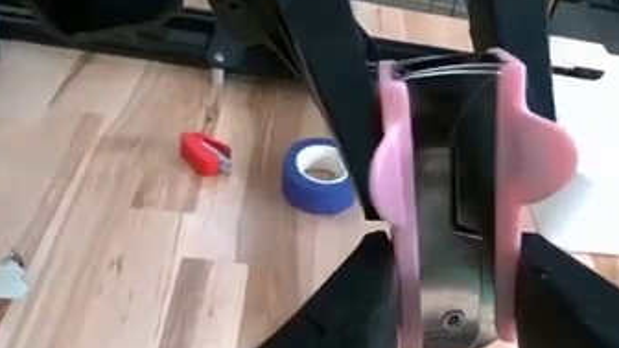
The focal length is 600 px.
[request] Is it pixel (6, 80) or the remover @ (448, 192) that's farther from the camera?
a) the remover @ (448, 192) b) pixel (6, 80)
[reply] b)
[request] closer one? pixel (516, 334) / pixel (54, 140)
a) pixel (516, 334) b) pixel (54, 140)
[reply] a)
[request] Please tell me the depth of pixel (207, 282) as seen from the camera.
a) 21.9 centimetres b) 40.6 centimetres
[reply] b)
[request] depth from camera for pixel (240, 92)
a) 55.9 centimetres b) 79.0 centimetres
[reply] a)
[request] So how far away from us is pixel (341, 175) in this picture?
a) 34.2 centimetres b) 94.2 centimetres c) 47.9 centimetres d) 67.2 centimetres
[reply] c)
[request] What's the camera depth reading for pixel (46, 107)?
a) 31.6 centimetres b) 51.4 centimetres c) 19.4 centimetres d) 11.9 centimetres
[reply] b)
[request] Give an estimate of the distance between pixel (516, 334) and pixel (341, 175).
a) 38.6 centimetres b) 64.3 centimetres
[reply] a)
